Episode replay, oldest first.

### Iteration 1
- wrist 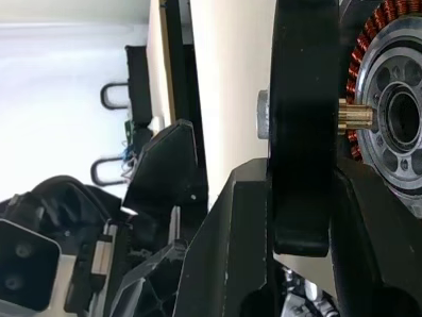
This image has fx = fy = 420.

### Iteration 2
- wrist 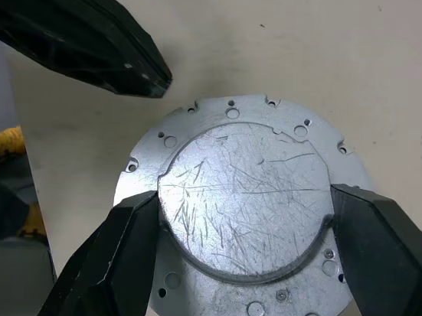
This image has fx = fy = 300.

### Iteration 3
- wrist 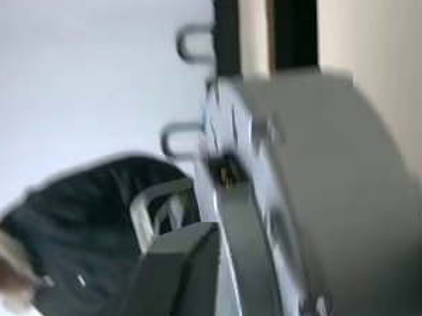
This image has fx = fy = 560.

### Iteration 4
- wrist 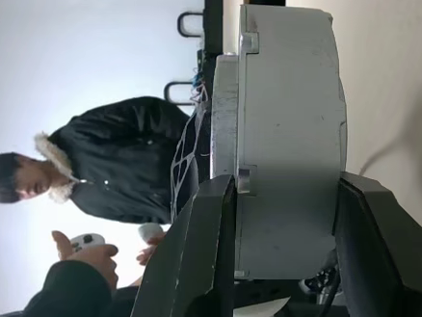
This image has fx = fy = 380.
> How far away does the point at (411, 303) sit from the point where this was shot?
6.0 centimetres
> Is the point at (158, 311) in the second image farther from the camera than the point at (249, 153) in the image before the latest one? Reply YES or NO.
NO
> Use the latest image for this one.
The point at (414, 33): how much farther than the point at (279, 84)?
10.2 centimetres
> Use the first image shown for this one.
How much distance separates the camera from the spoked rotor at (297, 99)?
8.2 centimetres
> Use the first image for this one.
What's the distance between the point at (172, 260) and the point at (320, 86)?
9.5 centimetres
